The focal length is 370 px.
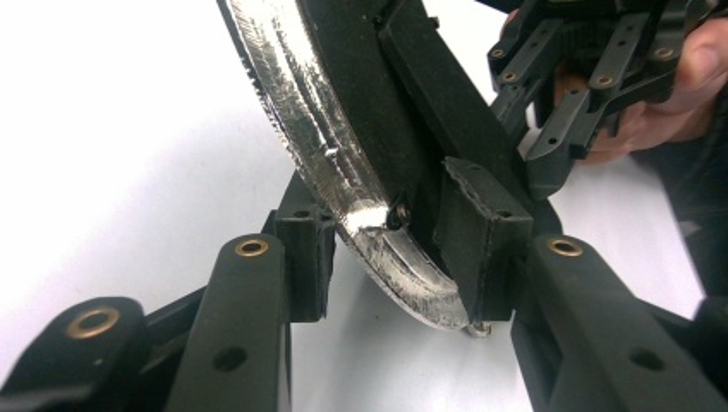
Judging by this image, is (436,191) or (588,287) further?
(436,191)

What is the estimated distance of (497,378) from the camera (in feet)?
0.48

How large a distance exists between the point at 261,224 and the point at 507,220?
115 mm

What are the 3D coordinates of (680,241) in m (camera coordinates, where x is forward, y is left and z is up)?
(0.239, -0.205, -0.023)

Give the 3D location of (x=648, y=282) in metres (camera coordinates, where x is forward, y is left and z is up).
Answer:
(0.206, -0.158, -0.042)

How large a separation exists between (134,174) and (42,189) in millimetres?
33

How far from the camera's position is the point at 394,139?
0.313ft

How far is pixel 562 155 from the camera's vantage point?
143mm

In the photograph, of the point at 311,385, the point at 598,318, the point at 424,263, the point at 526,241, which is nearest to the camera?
the point at 598,318

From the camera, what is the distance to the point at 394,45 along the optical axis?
0.10 metres

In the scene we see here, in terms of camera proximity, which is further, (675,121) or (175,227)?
(675,121)

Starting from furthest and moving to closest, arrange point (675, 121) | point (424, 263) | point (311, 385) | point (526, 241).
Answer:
point (675, 121) → point (311, 385) → point (424, 263) → point (526, 241)

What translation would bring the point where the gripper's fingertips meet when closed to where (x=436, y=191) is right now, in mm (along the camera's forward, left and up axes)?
(4, -17, 0)

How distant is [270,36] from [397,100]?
38mm

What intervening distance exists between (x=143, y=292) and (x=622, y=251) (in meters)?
0.25

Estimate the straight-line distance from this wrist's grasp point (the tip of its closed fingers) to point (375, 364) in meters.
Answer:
0.07

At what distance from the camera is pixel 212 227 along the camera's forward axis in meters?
0.16

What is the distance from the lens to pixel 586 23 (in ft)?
0.66

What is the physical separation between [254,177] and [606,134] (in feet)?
0.62

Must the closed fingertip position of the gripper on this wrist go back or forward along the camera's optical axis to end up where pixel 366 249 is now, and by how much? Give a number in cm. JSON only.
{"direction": "back", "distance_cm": 1.9}

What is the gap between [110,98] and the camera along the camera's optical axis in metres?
0.19

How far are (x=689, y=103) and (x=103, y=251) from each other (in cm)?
28.9

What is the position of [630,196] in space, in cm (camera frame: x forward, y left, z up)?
(25.7, -18.5, 0.7)

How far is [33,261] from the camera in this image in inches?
5.14

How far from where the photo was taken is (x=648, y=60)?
0.16 meters

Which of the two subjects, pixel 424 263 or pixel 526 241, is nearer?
pixel 526 241

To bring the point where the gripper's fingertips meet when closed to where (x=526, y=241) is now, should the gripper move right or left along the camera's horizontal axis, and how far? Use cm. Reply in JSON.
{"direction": "right", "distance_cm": 3.0}
